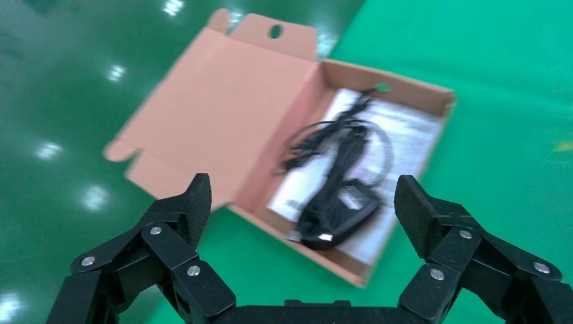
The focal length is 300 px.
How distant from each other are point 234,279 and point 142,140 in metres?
0.249

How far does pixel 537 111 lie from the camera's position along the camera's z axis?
1.098 feet

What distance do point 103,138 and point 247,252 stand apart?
0.364 m

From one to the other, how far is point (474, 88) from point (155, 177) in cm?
43.2

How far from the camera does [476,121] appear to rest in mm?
350

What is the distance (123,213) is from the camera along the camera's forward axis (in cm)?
45.2

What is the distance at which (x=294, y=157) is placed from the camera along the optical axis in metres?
0.399

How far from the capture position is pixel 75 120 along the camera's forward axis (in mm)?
576

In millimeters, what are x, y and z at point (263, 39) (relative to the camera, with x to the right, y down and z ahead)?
(-38, -198, 460)

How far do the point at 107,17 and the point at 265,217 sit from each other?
0.652m

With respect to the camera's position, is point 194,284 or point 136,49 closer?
point 194,284

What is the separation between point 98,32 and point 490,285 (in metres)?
0.842

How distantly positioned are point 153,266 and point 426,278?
0.294 feet

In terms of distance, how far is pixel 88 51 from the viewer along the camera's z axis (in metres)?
0.655

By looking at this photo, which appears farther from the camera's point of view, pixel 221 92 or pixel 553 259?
pixel 221 92

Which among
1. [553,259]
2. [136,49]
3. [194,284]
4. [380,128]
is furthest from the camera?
[136,49]

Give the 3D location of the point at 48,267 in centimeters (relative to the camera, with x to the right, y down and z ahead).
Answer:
(-37.2, 16.0, 45.5)

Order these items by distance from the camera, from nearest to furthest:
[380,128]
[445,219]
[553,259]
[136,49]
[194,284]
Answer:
[194,284], [445,219], [553,259], [380,128], [136,49]

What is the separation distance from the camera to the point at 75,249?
17.86 inches

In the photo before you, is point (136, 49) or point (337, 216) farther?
point (136, 49)

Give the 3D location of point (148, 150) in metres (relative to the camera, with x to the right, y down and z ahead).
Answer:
(-0.204, -0.022, 0.431)

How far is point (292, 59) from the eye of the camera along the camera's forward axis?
1.380 feet

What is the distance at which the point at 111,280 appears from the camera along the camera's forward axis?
0.093 metres
